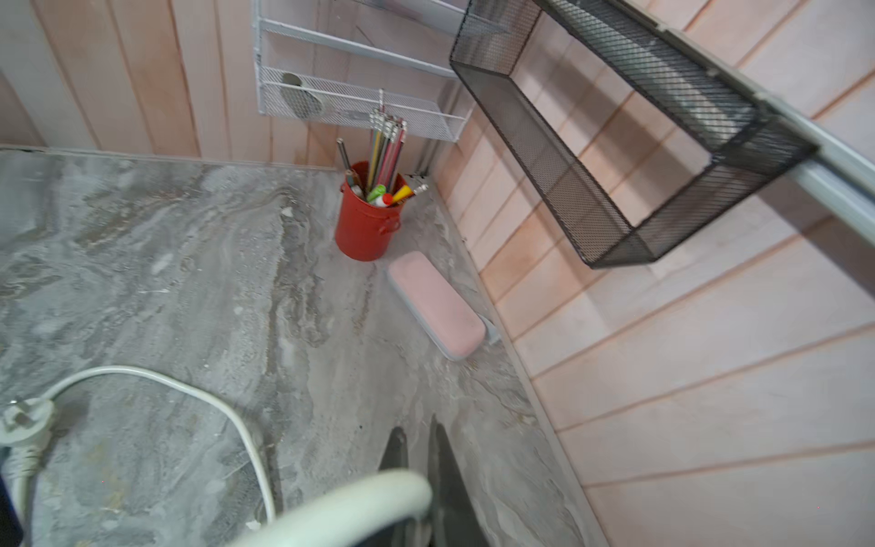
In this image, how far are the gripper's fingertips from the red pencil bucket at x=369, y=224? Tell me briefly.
Roughly 36.8cm.

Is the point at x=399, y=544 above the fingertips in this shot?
No.

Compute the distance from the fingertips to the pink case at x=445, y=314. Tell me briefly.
It's 35.6cm.

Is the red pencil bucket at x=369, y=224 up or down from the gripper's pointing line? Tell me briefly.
Go down.

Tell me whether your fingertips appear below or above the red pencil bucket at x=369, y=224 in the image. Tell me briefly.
In the image, the fingertips are below the red pencil bucket at x=369, y=224.

